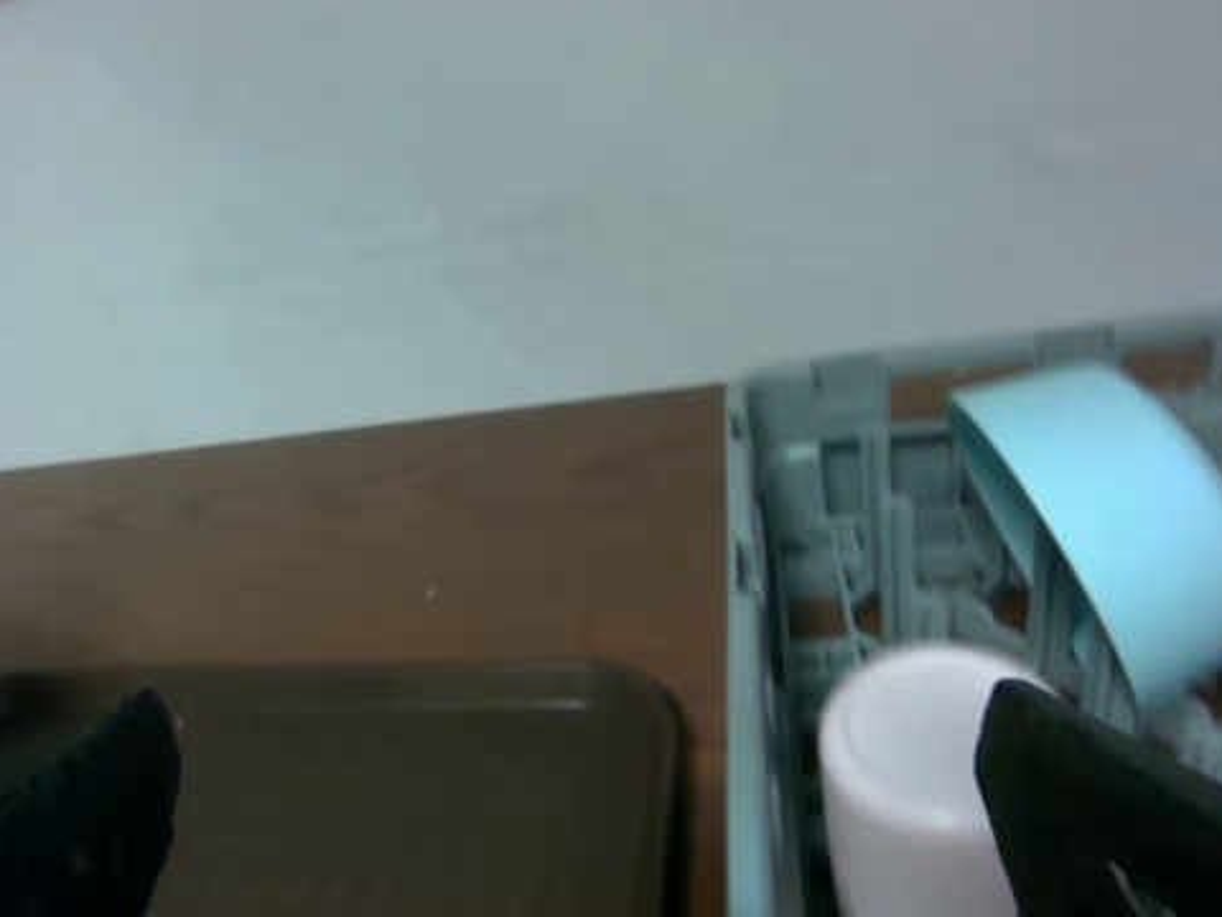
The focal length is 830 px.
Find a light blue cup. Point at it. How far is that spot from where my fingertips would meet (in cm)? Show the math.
Where the fingertips would meet: at (555, 758), depth ~ 9.5 cm
Light blue cup: at (1093, 472), depth ~ 23.2 cm
Forward = object depth - fingertip depth = 23.2 - 9.5 = 13.7 cm
Right of the fingertips ~ 15.2 cm
Down from the fingertips ~ -3.0 cm
Distance = sqrt(forward**2 + right**2 + down**2) = sqrt(13.7**2 + 15.2**2 + (-3.0)**2) = 20.7 cm
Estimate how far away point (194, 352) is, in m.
0.676
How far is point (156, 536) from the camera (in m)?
0.598
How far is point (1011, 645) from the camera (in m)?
0.321
